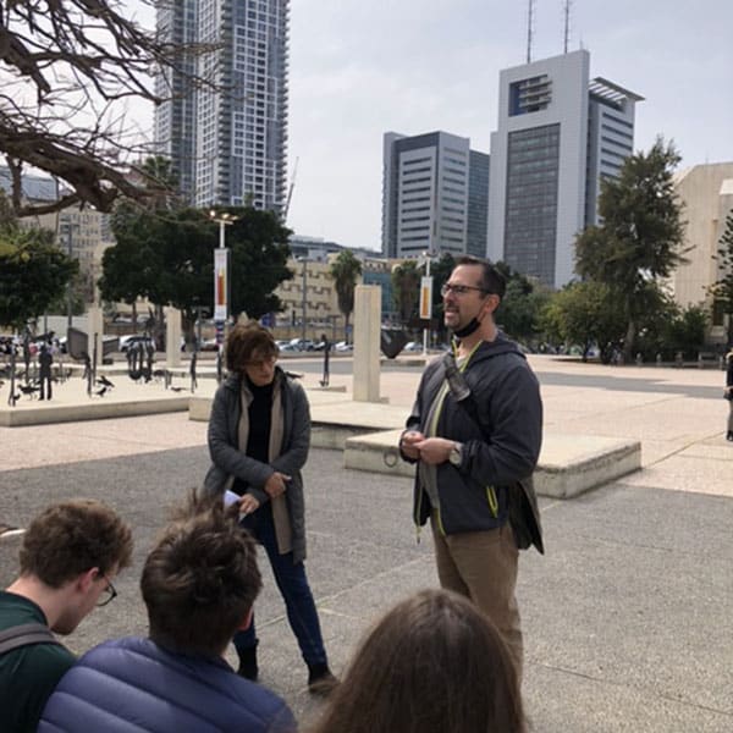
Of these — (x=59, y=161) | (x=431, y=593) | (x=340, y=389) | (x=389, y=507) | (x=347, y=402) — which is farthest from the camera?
(x=340, y=389)

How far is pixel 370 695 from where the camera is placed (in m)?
1.14

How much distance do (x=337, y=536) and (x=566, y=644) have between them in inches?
94.4

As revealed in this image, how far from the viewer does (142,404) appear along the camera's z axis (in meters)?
15.1

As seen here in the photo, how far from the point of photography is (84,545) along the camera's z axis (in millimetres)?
2061

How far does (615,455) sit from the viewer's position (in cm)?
879

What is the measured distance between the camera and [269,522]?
3.69 metres

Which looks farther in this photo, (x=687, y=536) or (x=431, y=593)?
(x=687, y=536)

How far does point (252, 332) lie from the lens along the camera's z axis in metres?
3.63

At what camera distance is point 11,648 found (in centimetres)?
172

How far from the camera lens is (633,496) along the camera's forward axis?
795cm

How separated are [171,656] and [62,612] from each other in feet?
1.68

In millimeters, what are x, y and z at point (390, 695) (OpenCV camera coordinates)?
(34, 465, 1135)

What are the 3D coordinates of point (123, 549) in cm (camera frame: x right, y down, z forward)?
(-65, 49, 217)

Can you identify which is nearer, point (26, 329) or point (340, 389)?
point (340, 389)

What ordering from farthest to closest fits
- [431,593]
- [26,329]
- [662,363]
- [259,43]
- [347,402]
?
[662,363]
[26,329]
[347,402]
[259,43]
[431,593]

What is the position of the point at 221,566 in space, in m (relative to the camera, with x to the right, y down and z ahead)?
(-0.33, 0.45, 1.81)

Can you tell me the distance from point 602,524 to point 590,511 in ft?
1.62

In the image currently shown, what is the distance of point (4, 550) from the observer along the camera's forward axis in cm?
573

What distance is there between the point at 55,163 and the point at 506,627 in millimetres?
4695

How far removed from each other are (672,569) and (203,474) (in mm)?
5090

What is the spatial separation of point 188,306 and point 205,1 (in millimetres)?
49185

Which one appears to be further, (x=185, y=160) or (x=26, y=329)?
(x=26, y=329)
